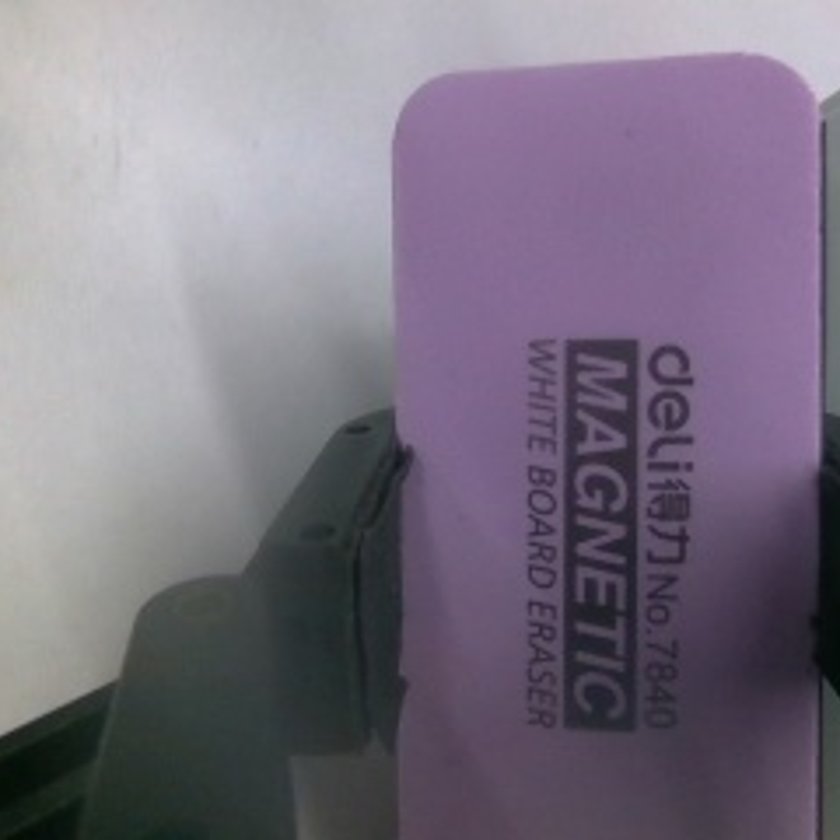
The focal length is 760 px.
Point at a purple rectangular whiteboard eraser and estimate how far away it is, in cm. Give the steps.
Position in the image: (607, 183)
Edges: (411, 447), (817, 447)
Size in pixels = 817 - 411 = 406 px
True size ~ 4.2 cm
Depth = focal length * true size / size in pixels = 760 * 4.2 / 406 = 7.9 cm
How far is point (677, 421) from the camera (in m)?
0.077
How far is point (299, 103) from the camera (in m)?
0.161
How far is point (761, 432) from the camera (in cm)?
7.7
